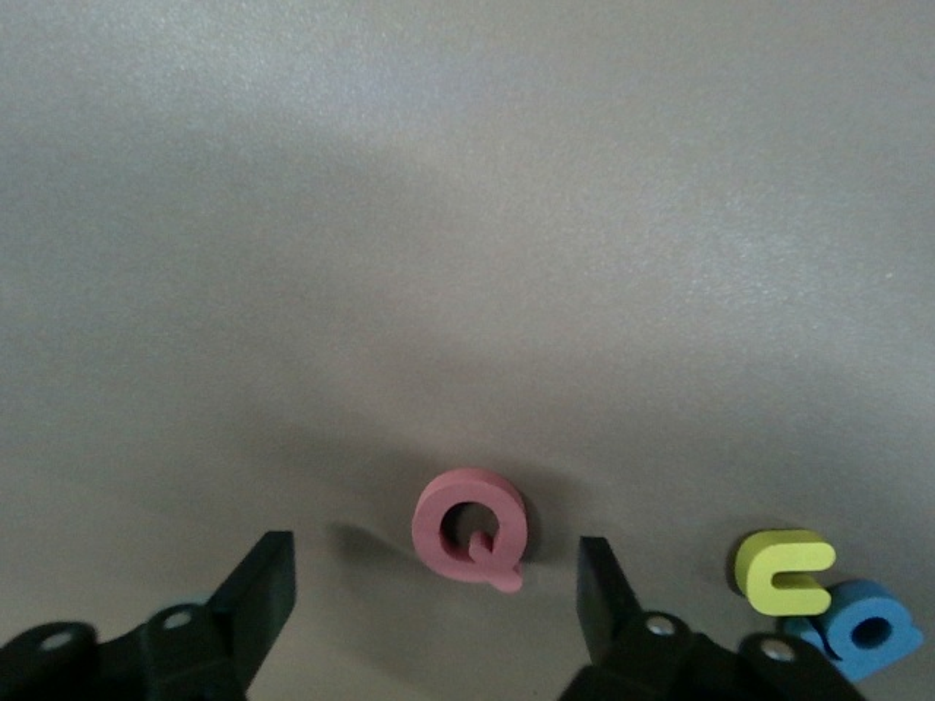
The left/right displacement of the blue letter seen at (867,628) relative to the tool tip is 12.7 cm to the right.
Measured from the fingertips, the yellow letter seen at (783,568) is 9.8 cm away.
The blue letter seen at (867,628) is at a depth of 16.5 cm.
